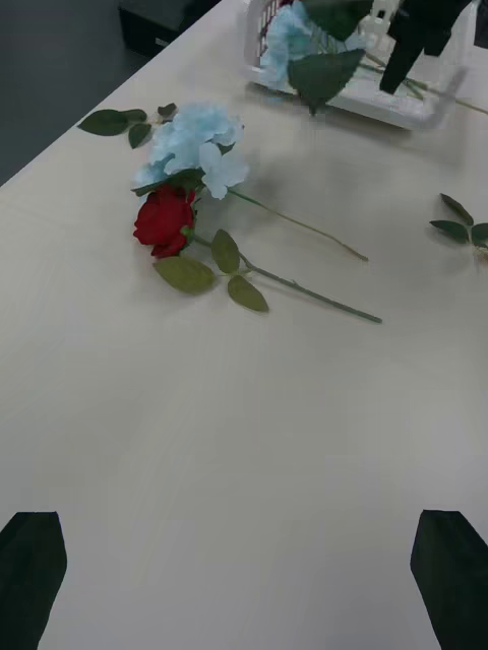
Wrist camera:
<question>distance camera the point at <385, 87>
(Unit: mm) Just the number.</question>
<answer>468</answer>
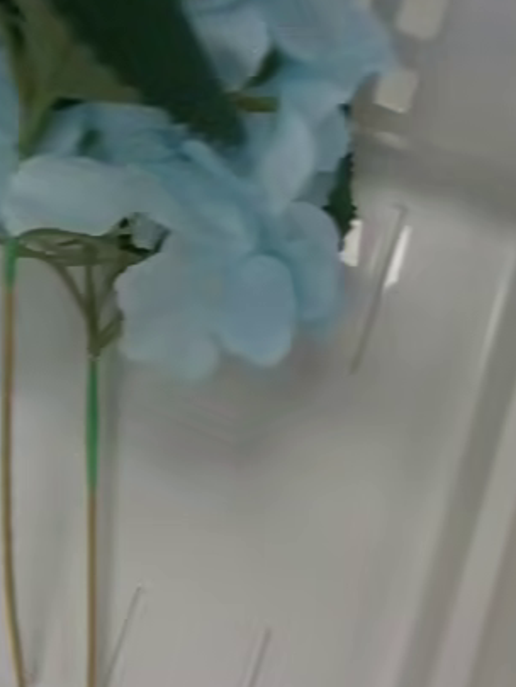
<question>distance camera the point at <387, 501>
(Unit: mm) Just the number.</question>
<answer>250</answer>
